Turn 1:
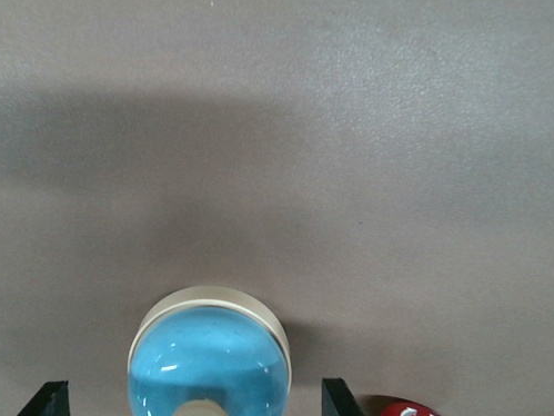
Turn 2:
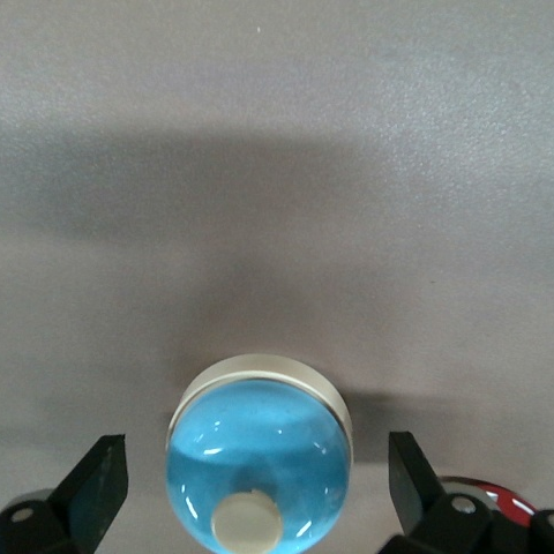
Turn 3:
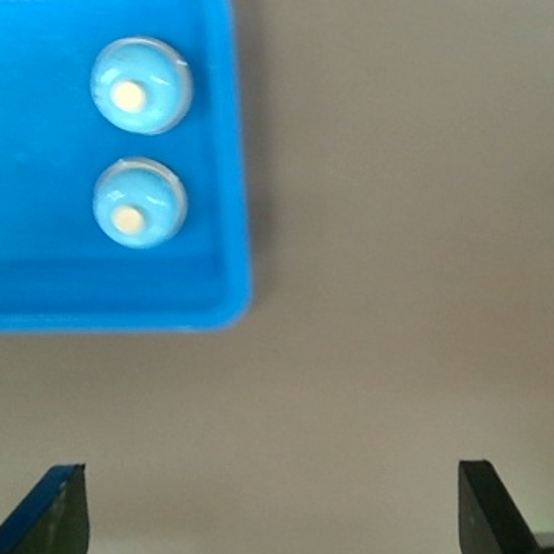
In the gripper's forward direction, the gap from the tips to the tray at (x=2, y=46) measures 29.2 cm.
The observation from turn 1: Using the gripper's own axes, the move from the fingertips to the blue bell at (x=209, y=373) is 0.6 cm to the right, 1.6 cm up and 2.3 cm back.
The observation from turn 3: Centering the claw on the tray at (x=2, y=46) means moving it 20.2 cm to the left and 16.4 cm up.
